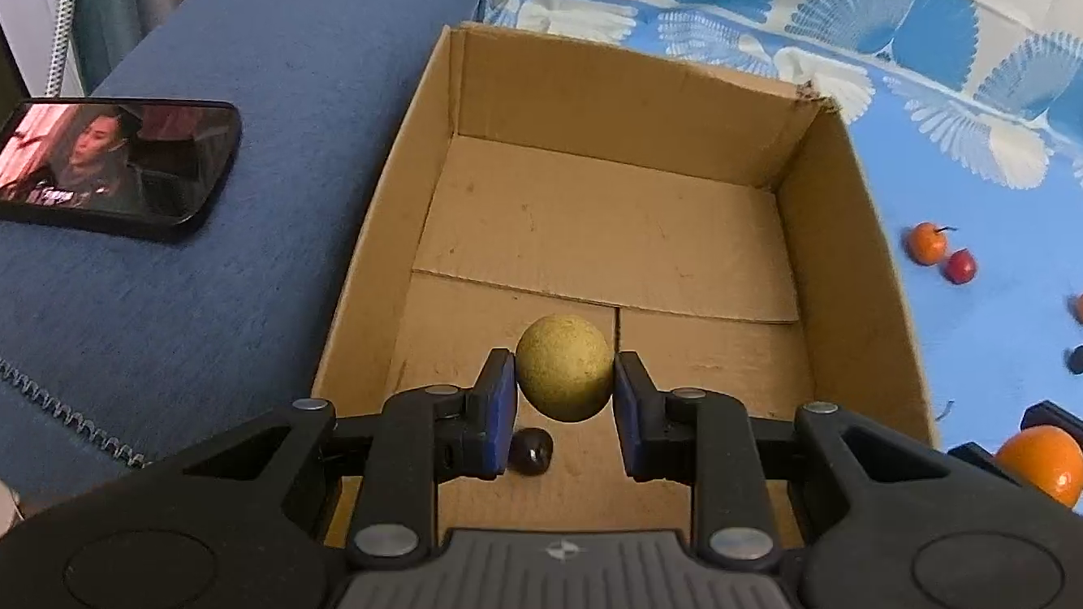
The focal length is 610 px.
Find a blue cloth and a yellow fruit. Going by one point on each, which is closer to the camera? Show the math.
Blue cloth: pixel (95, 348), depth ~ 18.0 cm
Yellow fruit: pixel (564, 356), depth ~ 13.0 cm
Compare the depths: 13.0 < 18.0
Answer: yellow fruit
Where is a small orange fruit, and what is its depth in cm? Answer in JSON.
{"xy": [1042, 455], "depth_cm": 12.4}
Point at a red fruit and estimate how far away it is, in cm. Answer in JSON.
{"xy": [960, 267], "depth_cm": 46.2}
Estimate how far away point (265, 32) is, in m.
0.317
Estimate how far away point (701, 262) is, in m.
0.417
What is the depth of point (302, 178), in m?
0.282
